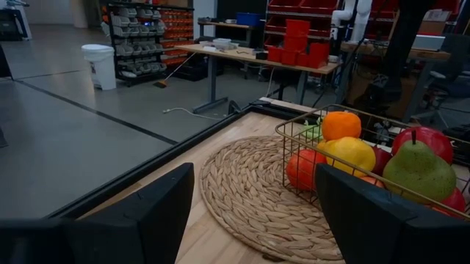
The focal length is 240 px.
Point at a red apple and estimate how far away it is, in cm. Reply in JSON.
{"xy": [382, 155], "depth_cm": 42.4}
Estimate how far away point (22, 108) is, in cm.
281.9
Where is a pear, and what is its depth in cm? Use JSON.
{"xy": [416, 169], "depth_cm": 30.9}
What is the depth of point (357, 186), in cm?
8.0
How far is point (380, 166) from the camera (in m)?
0.409
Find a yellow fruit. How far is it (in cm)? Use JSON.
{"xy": [346, 147], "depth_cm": 38.1}
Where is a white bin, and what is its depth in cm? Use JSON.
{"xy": [98, 53], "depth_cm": 338.1}
